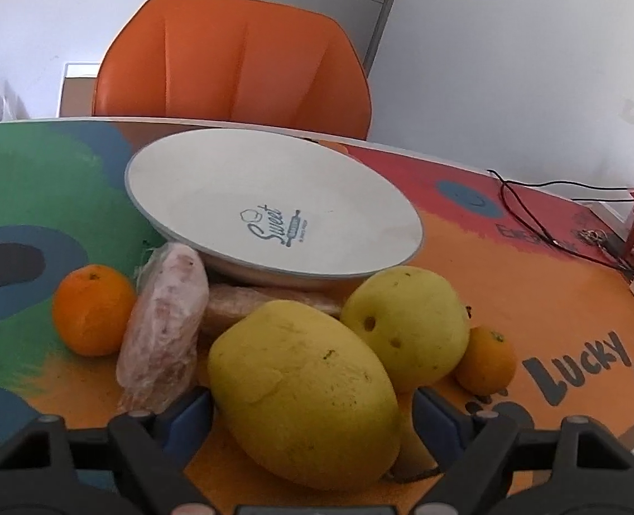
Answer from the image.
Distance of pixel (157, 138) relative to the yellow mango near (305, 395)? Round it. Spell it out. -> thirty-six centimetres
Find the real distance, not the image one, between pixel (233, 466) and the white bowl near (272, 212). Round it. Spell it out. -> twenty centimetres
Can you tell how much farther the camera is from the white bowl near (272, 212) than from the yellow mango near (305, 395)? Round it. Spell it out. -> nineteen centimetres
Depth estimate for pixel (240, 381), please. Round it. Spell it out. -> twelve centimetres
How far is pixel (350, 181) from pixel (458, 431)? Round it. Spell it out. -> twenty-six centimetres
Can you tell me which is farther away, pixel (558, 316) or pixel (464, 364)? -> pixel (558, 316)
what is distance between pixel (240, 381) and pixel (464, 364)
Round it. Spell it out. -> thirteen centimetres
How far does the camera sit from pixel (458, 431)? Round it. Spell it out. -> ten centimetres
